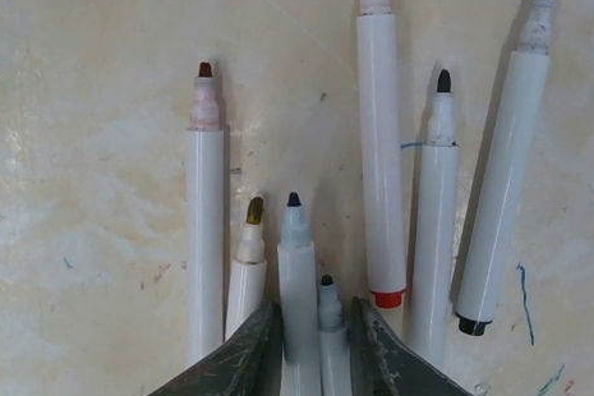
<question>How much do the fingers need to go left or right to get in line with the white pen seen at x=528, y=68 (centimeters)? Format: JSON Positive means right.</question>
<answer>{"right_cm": 4.9}</answer>
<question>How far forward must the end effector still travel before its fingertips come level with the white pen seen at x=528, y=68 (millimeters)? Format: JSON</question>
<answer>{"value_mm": 30}</answer>
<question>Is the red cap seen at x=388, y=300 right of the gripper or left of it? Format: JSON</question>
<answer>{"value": "right"}</answer>
